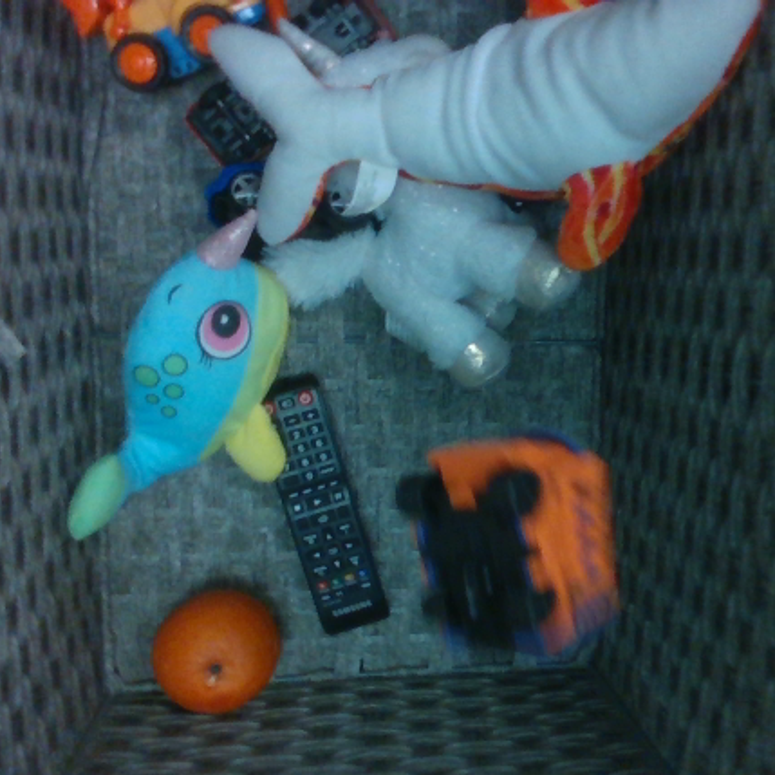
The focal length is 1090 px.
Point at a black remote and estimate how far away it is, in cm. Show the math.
Location: (324, 504)
Opposite edges: (281, 380), (357, 625)
Apparent span = sqrt((357 - 281)^2 + (625 - 380)^2) = 257 px
True span ≈ 15.8 cm
Depth = focal length * true span / apparent span = 1090 * 15.8 / 257 = 67.0 cm
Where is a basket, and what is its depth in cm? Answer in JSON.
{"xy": [737, 362], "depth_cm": 49.6}
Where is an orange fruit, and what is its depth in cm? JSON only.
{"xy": [217, 649], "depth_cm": 62.3}
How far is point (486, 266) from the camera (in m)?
0.522
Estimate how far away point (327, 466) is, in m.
0.655
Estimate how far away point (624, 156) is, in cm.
46.5
